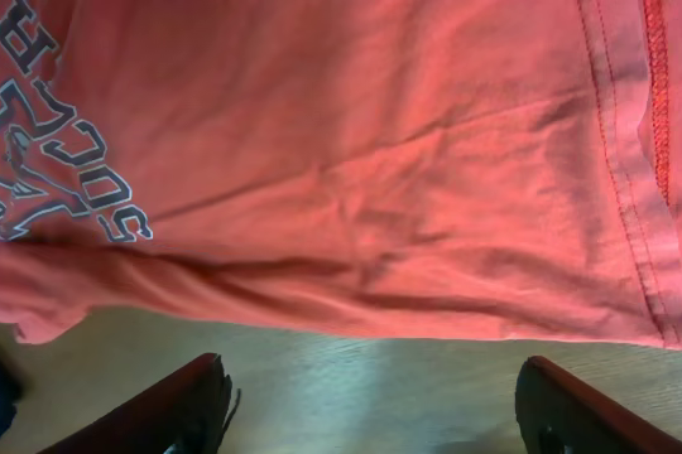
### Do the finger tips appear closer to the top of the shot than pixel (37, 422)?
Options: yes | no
yes

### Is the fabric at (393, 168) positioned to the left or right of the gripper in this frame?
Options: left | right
right

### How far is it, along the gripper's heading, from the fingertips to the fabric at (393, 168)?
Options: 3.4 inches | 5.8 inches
5.8 inches

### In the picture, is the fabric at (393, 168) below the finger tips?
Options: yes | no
no

